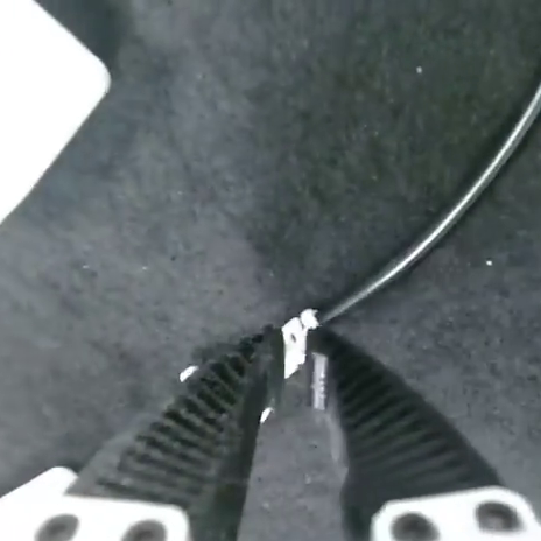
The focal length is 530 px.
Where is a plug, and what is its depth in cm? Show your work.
Location: (300, 336)
Endpoints: (284, 368), (306, 311)
Size in the image = sqrt((306 - 284)^2 + (368 - 311)^2) = 61 px
True size ≈ 1.5 cm
Distance = focal length * true size / size in the image = 530 * 1.5 / 61 = 13.0 cm
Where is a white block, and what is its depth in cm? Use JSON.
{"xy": [4, 116], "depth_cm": 10.7}
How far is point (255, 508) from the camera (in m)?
0.16
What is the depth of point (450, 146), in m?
0.11
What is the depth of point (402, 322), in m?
0.13
